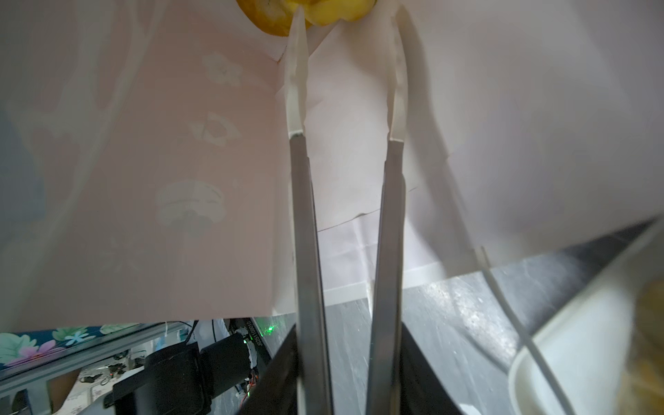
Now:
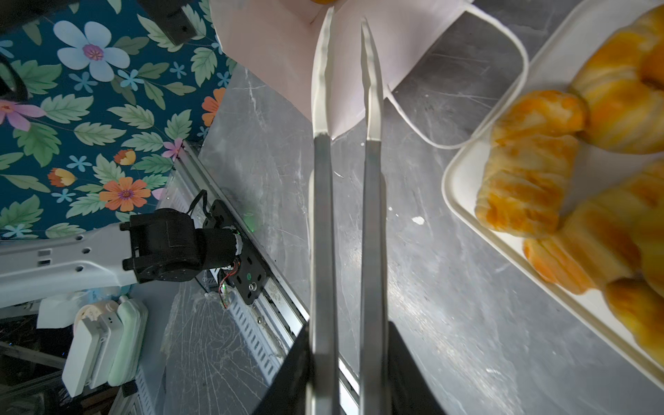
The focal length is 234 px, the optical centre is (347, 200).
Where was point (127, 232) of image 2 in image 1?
[111, 409]
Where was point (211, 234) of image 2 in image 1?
[218, 355]
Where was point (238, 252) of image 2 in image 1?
[252, 365]
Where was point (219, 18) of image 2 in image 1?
moved
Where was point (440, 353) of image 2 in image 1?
out of view
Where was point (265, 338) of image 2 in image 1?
out of view
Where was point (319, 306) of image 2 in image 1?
moved
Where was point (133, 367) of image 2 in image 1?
out of view
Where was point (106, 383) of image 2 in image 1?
out of view
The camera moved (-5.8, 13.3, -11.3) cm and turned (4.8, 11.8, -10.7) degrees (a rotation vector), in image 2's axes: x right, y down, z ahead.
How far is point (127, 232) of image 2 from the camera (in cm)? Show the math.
In image 1: (111, 409)
Lens distortion: small, but non-square pixels can throw off triangulation
Depth ≈ 28.6 cm
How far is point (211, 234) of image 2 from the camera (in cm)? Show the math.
In image 1: (218, 355)
Lens distortion: small, but non-square pixels can throw off triangulation
Depth ≈ 37.1 cm
